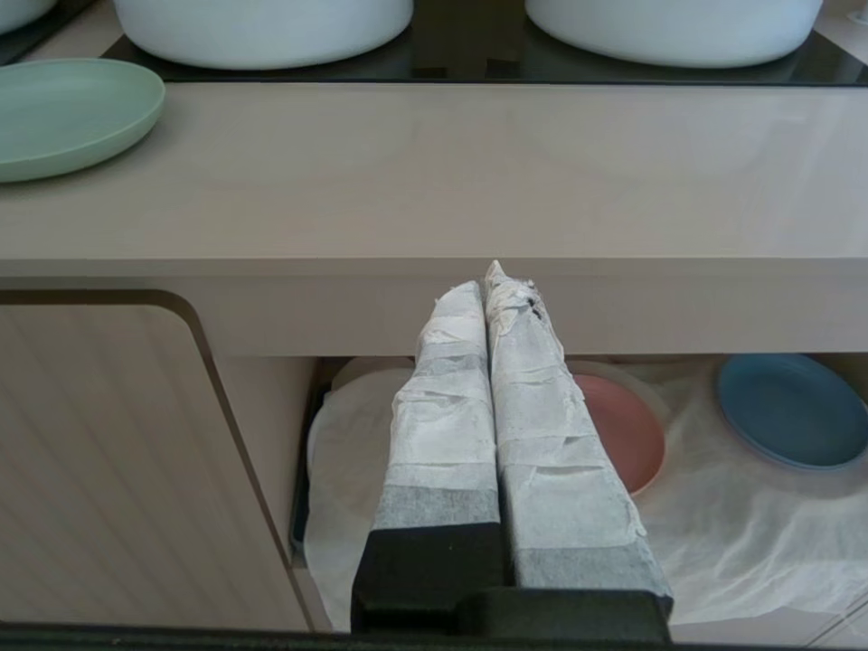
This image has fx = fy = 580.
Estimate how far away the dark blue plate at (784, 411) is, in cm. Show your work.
Physical span ~ 19.4 cm
Opposite edges: (723, 411), (865, 411)
Span in the image = 865 - 723 = 142 px
Depth = focal length * physical span / span in the image = 580 * 19.4 / 142 = 79.2 cm
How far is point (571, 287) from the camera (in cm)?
39.0
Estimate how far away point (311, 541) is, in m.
0.701
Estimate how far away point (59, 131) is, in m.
0.475
